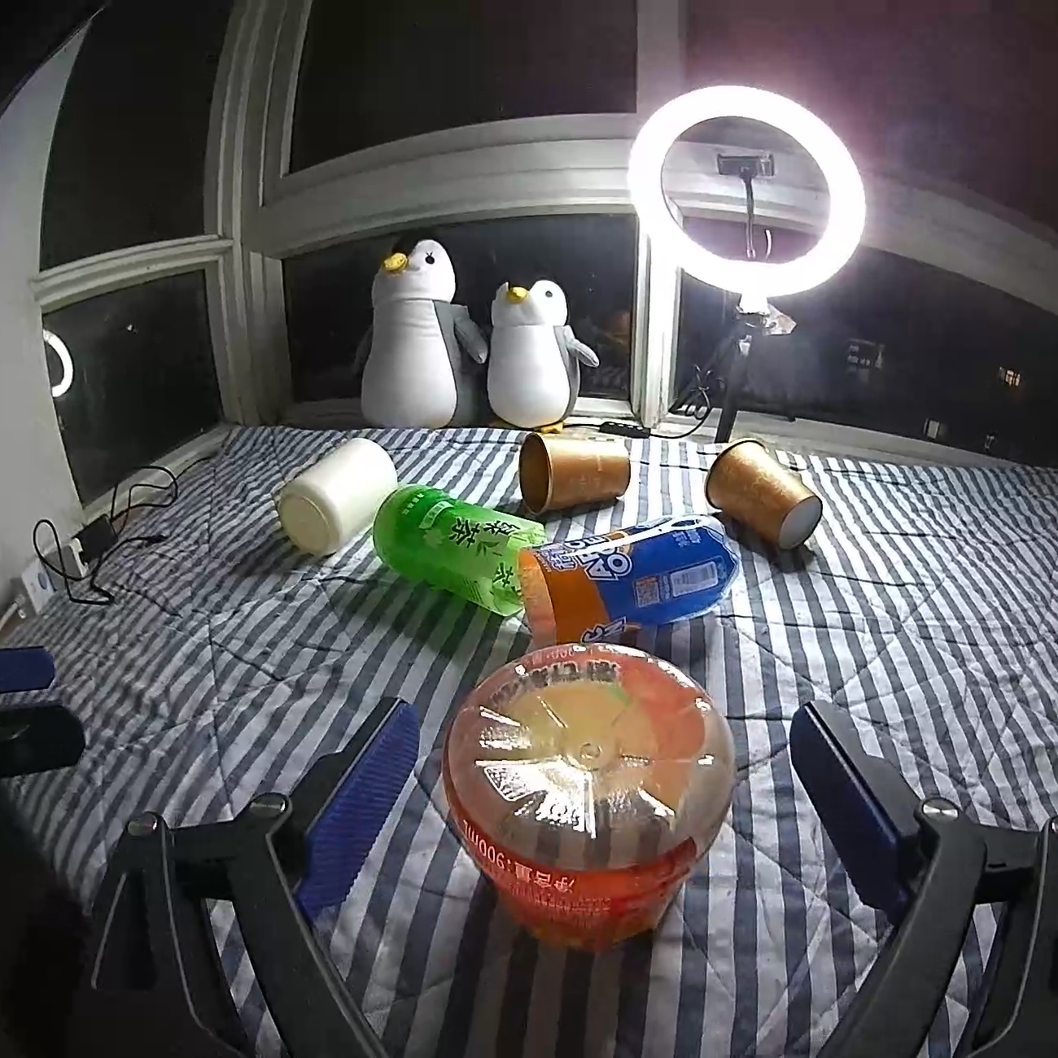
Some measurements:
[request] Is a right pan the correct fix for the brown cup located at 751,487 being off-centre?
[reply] Yes.
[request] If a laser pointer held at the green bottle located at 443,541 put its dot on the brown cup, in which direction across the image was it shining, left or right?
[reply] Right.
